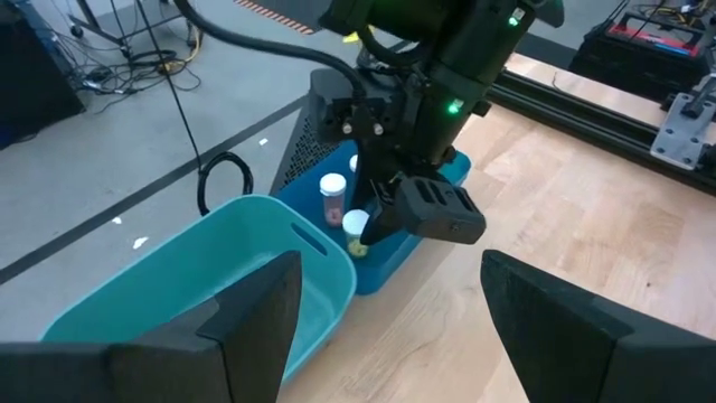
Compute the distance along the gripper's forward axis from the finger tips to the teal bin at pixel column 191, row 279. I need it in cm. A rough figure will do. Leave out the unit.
19
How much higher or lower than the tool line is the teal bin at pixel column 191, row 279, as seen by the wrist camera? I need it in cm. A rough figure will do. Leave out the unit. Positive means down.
12
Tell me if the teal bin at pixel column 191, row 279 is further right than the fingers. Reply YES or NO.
NO.
